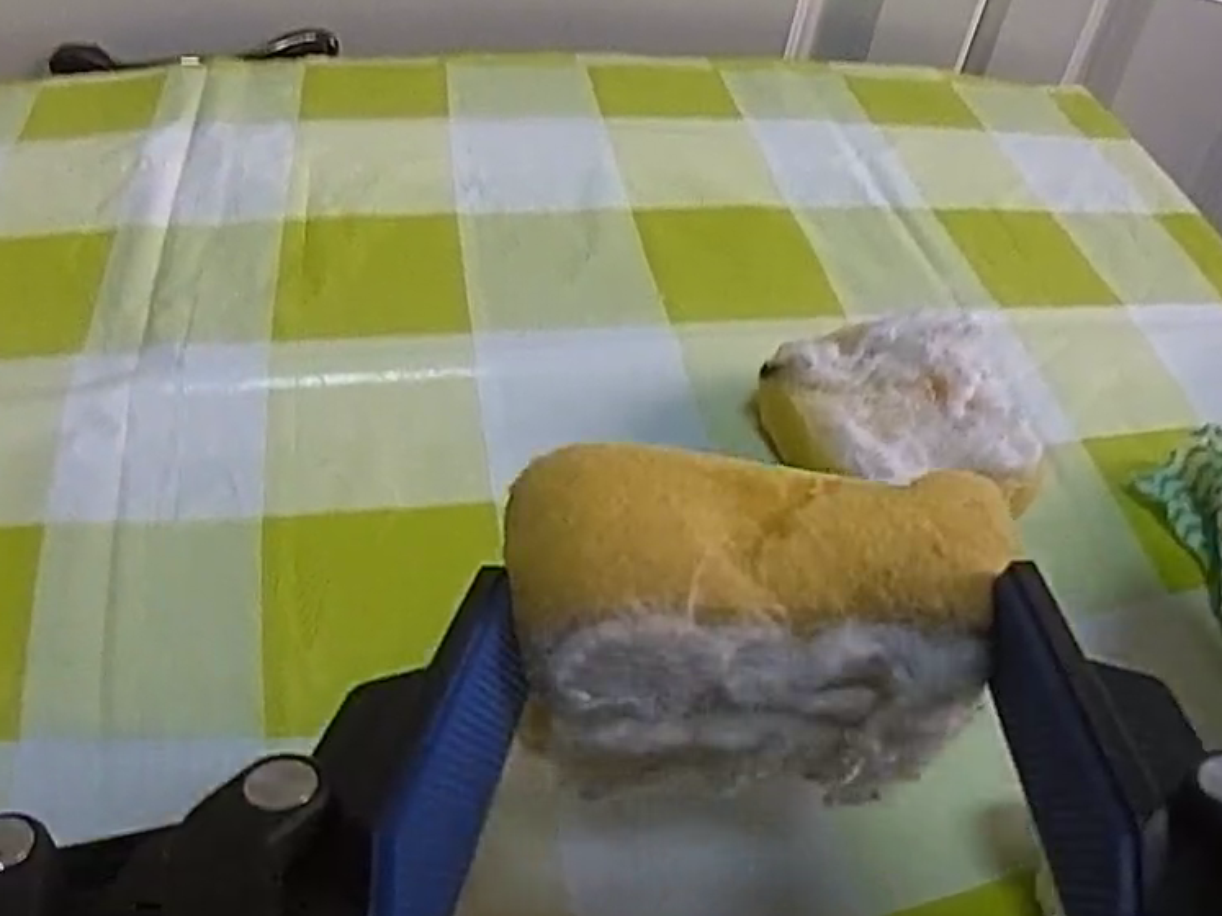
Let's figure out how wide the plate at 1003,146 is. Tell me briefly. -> The camera can't see the plate from here.
